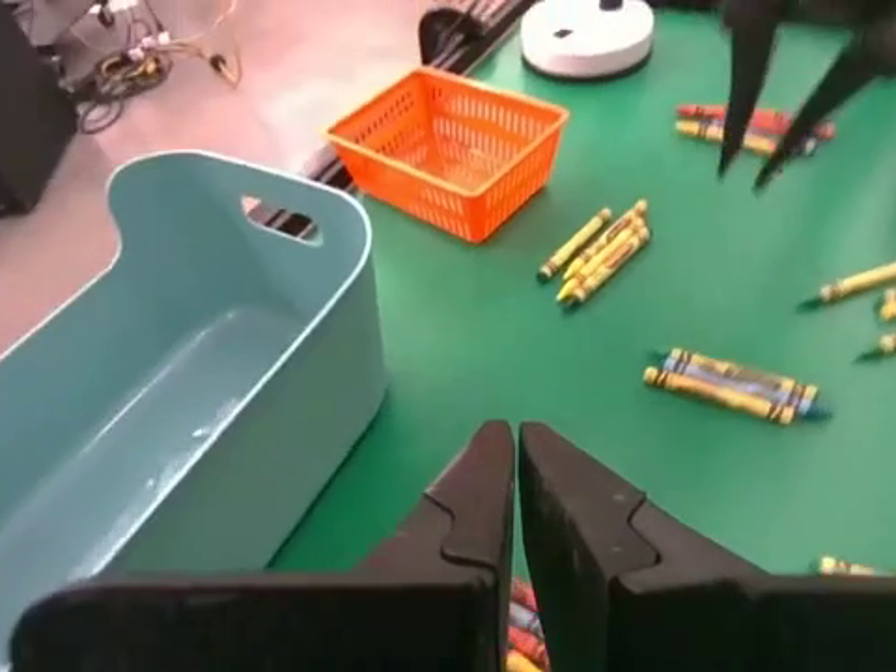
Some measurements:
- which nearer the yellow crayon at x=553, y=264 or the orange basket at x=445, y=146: yellow crayon
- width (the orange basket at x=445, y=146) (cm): 16.1
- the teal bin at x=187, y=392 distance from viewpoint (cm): 38.0
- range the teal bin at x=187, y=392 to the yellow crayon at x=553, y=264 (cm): 25.0
